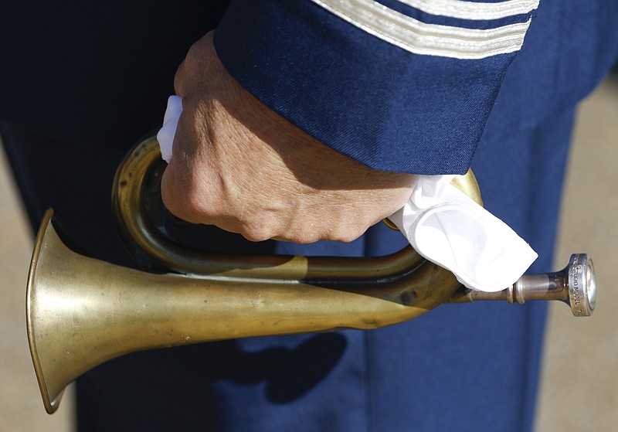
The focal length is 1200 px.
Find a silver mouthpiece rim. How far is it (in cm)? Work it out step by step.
Pixel: (582, 285)
Opposite edges: (580, 253), (583, 316)
Span in pixels = √((583 − 580)² + (316 − 253)²) = 63 px
Real span ≈ 2.7 cm
Depth = focal length × real span ÷ span in pixels = 1200 × 2.7 ÷ 63 = 51.4 cm
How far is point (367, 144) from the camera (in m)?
0.458
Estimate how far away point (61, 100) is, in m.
0.552
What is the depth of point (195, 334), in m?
0.552
